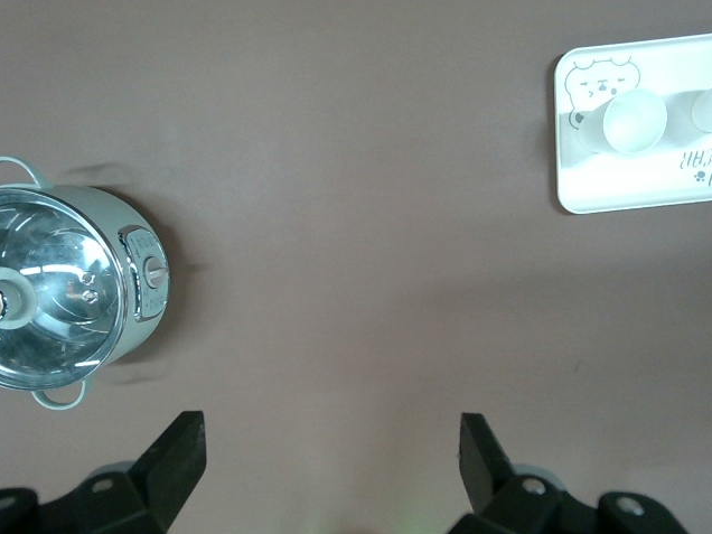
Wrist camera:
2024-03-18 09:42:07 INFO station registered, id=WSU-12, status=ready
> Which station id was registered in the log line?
The registered station id is WSU-12.
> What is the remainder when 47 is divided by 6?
The remainder is 5.
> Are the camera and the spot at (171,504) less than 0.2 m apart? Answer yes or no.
yes
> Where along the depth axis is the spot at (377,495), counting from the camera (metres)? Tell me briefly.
0.693 m or so.
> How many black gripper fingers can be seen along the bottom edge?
Two gripper fingers
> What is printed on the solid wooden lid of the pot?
The pot's lid is see-through rather than solid wood, and no print can be made out on it.
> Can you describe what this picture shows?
A plain greyish surface is seen from above, with a pale electric pot on the left, a white tray holding white cups at the upper right, and black gripper fingers at the bottom.
